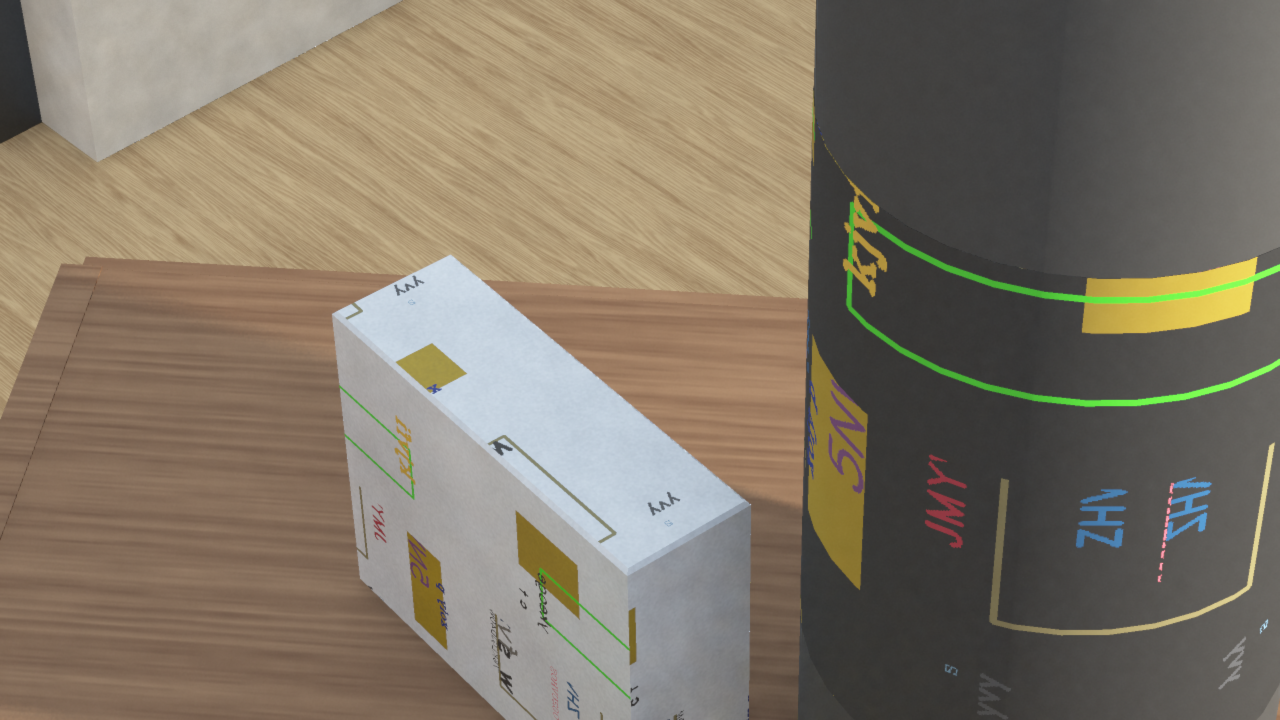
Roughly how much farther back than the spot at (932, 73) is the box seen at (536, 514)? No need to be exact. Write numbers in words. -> Ten centimetres
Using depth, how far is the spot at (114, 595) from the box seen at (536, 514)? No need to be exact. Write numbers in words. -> Twelve centimetres
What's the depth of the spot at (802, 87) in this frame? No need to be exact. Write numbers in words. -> Two hundred ninety-two centimetres
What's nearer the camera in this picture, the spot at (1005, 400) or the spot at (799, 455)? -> The spot at (1005, 400)
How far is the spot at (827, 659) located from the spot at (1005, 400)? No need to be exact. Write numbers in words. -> Nine centimetres
